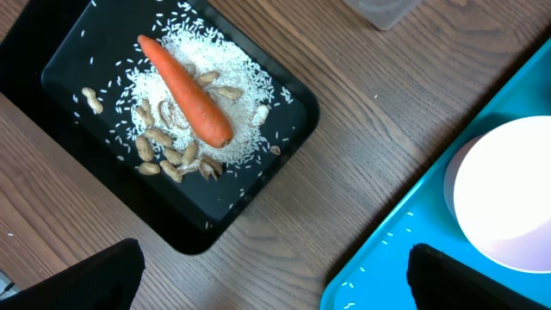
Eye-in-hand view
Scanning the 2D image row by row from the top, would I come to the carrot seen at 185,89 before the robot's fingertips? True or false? true
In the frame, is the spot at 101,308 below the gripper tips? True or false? true
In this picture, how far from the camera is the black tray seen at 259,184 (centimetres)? 27.5 centimetres
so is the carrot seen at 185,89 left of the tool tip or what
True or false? true
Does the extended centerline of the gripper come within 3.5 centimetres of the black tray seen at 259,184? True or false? false
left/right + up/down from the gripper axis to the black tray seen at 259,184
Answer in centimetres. left 1.6 centimetres, then down 7.4 centimetres
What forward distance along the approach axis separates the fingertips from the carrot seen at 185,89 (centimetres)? 17.2 centimetres
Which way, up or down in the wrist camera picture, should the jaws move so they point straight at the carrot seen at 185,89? up
